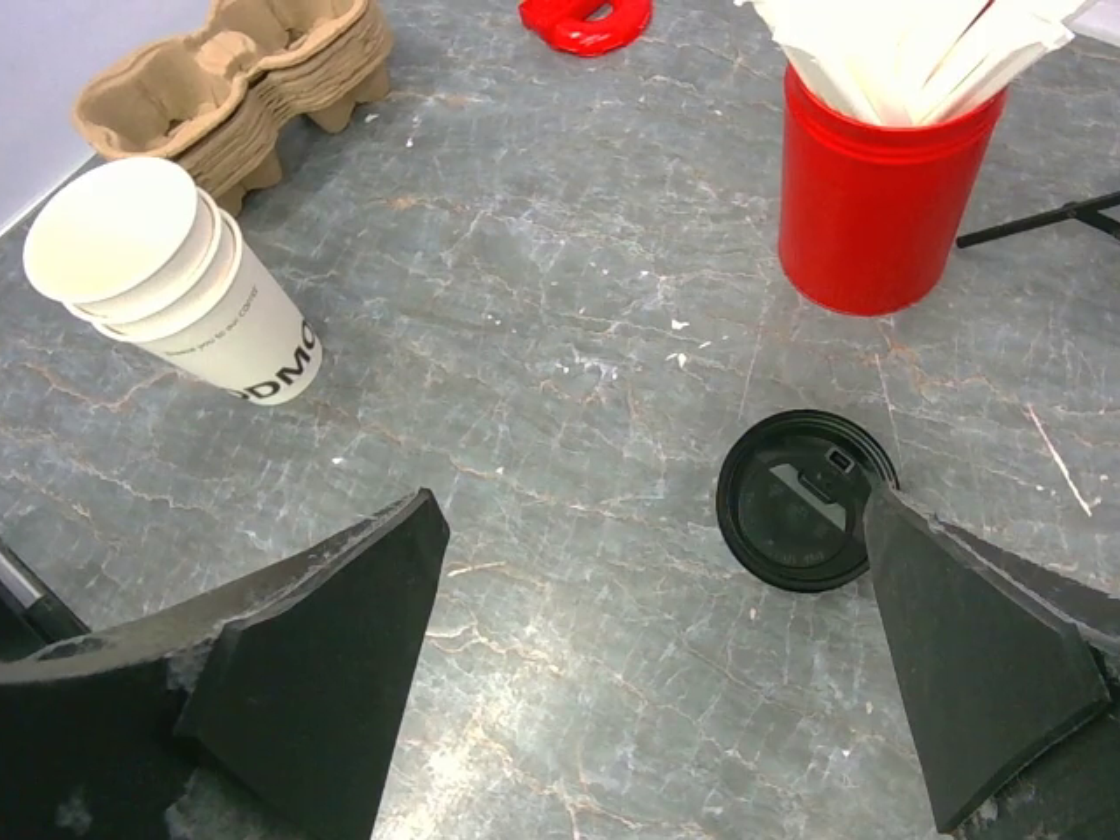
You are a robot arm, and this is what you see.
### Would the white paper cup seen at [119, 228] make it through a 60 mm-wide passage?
nope

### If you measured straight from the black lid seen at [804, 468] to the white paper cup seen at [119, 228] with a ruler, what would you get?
approx. 369 mm

